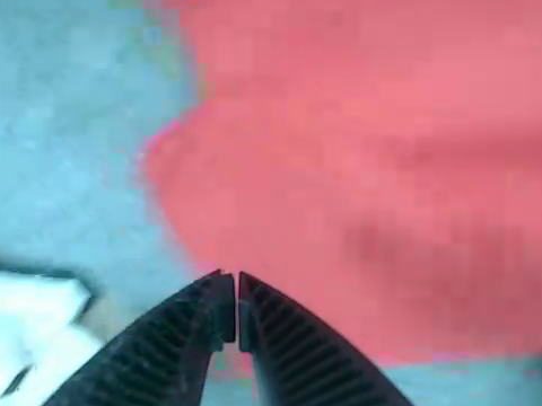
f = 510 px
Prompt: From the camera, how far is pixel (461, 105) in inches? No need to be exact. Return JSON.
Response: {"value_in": 6}

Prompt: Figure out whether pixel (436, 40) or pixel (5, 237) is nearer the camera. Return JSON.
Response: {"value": "pixel (436, 40)"}

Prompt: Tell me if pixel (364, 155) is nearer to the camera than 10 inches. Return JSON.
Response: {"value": true}

